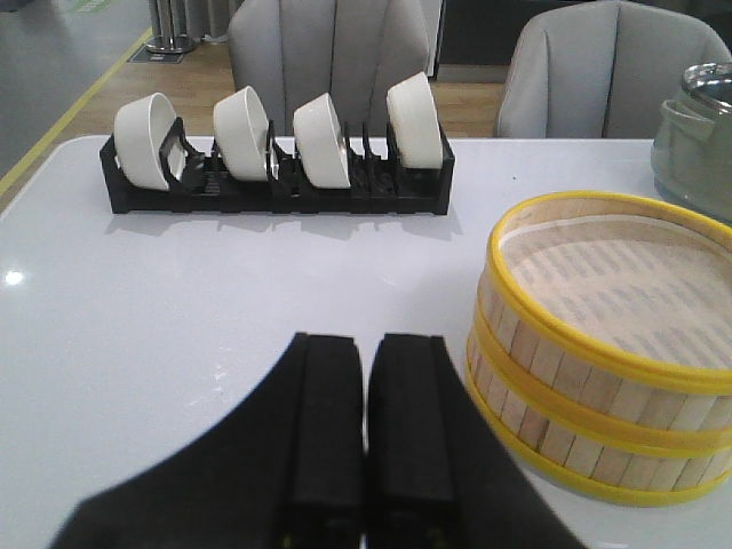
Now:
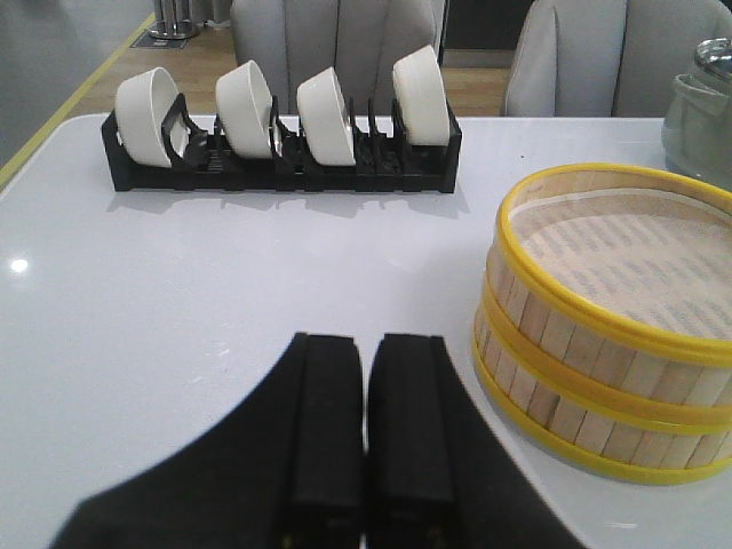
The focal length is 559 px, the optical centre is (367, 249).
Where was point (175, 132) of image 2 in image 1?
[173, 155]
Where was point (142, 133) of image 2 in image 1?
[140, 158]
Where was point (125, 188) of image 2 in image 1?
[123, 210]
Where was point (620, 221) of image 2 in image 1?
[608, 246]
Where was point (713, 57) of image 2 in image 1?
[699, 82]
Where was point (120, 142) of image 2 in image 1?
[118, 166]
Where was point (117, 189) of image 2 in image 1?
[115, 211]
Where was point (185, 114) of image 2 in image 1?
[183, 137]
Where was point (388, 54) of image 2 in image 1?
[383, 73]
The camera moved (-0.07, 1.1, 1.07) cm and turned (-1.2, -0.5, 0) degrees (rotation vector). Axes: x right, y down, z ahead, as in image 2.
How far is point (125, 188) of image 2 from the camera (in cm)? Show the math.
Same point in image 1: (123, 210)
Lens distortion: small
With the camera's turn undone = (123, 210) rotated by (1.2, 0.5, 0) degrees = (128, 198)
Shift in y = 198 - 188 = 10 px
Pixels from centre = 198 - 249 = -51 px
Depth = (focal length * move down - pixels from centre * move ahead) / shift = (559 * 1.1 - (-51) * 1.07) / 10 = (614.9 - (-54.57)) / 10 = 669.47 / 10 = 66.9 cm
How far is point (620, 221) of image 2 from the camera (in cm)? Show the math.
Same point in image 1: (608, 246)
Lens distortion: small
With the camera's turn undone = (608, 246) rotated by (1.2, 0.5, 0) degrees = (614, 234)
Shift in y = 234 - 221 = 13 px
Pixels from centre = 234 - 249 = -15 px
Depth = (focal length * move down - pixels from centre * move ahead) / shift = (559 * 1.1 - (-15) * 1.07) / 13 = (614.9 - (-16.05)) / 13 = 630.95 / 13 = 48.5 cm
